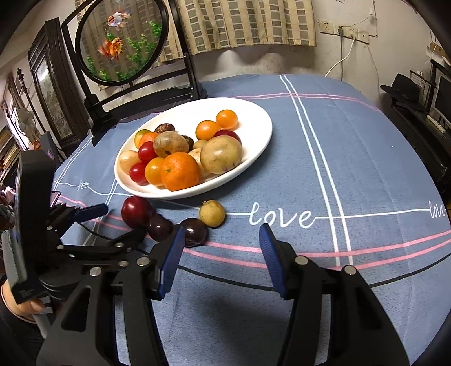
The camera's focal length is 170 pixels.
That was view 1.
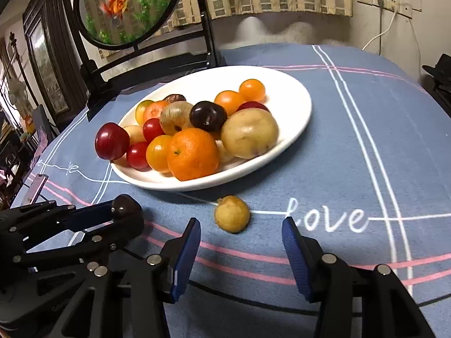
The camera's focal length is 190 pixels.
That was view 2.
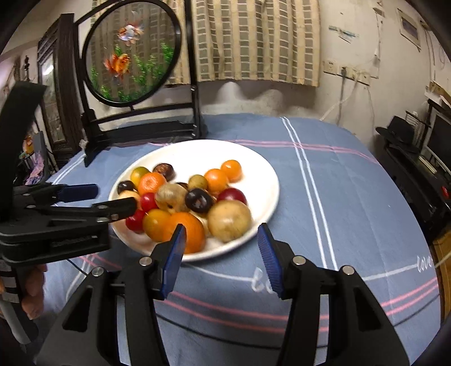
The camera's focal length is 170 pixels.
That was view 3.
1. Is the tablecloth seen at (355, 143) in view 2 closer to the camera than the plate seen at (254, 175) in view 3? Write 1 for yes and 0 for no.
1
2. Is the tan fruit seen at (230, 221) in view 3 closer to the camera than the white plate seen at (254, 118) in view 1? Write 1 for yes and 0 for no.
1
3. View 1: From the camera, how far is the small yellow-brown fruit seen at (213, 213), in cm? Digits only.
16.6
